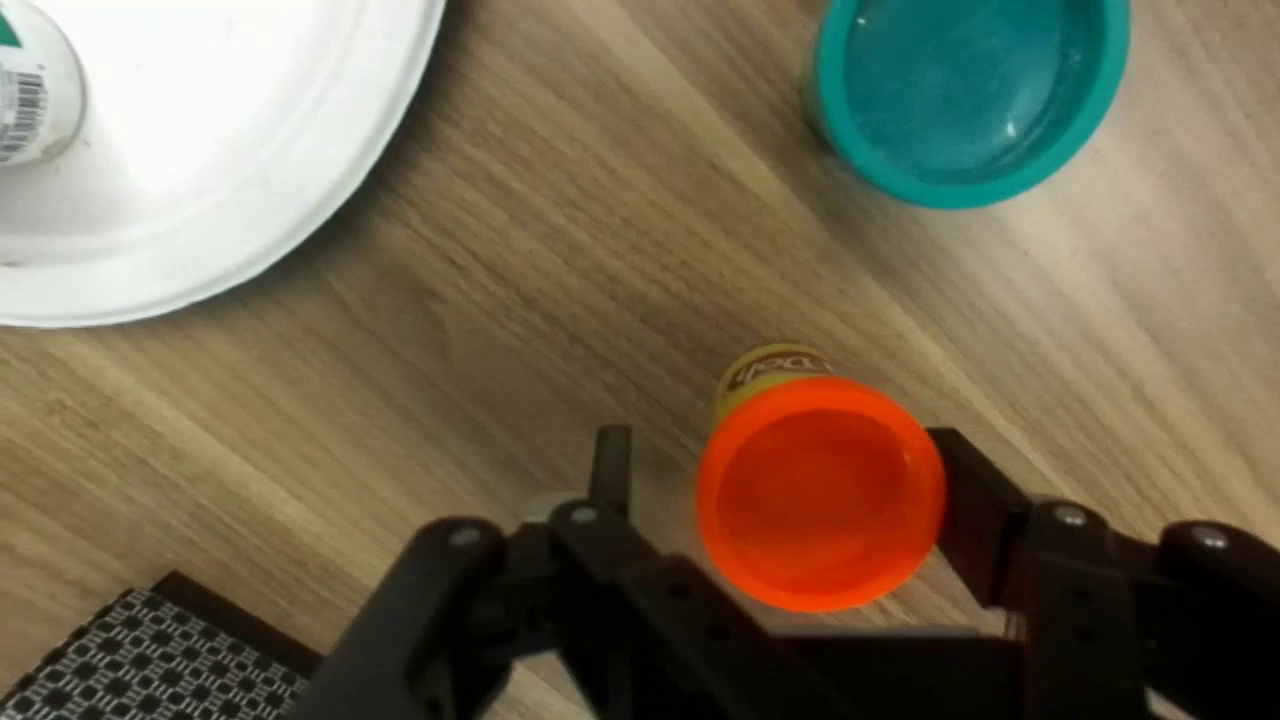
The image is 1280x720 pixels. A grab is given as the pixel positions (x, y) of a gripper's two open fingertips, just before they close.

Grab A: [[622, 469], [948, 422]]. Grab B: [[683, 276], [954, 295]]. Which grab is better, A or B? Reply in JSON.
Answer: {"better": "A", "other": "slips"}

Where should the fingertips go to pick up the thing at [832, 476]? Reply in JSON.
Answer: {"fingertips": [[652, 493], [940, 394]]}

